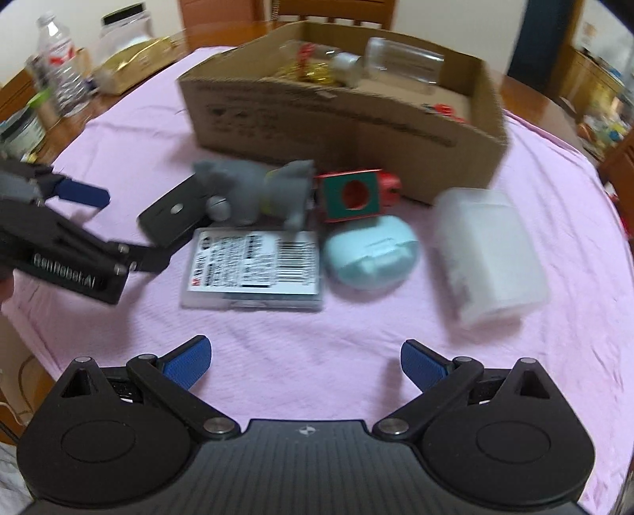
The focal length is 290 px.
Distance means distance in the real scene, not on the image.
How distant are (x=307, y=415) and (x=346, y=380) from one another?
0.028 meters

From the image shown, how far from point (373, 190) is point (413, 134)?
48 millimetres

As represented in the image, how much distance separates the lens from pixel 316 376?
0.153 m

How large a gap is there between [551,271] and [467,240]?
109 millimetres

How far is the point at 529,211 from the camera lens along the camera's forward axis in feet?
0.693

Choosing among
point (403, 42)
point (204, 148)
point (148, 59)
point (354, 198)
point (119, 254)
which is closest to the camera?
point (119, 254)

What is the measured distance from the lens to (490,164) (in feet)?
0.495

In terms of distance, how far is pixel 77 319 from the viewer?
0.545 feet

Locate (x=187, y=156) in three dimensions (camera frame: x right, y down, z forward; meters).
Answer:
(-0.112, -0.108, 0.245)

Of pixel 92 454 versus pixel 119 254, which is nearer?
pixel 92 454

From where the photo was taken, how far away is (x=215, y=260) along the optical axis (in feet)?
0.586

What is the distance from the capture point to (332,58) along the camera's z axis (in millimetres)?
253

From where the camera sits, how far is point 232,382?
0.497 feet

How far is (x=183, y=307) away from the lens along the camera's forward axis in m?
0.173

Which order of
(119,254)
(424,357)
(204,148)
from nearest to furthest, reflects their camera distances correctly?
(424,357) → (119,254) → (204,148)

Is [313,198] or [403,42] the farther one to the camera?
[403,42]

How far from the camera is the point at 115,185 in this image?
0.232 m

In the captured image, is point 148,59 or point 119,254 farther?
point 148,59

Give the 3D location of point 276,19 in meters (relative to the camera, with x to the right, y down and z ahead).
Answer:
(-0.092, -0.774, 0.654)

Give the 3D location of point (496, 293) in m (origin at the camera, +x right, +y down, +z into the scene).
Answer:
(0.103, 0.012, 0.137)

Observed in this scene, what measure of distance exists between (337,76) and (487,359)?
29.4 centimetres

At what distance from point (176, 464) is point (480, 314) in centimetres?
15.6

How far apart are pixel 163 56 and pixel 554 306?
2.092ft
